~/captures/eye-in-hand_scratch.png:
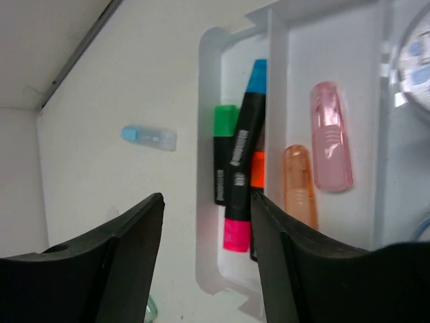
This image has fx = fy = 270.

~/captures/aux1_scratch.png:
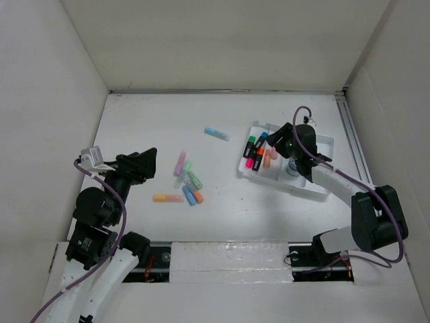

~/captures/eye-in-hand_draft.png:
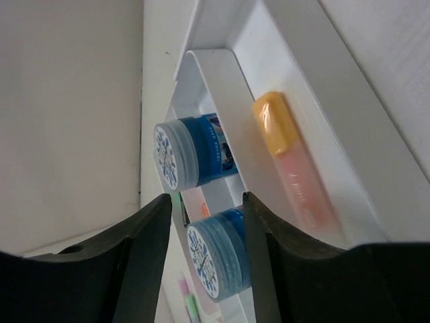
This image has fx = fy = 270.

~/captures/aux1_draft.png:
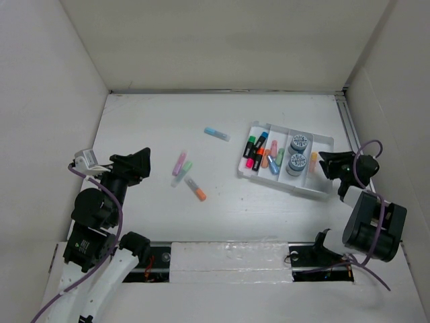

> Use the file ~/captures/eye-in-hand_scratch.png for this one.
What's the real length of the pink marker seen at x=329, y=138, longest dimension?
8.7 cm
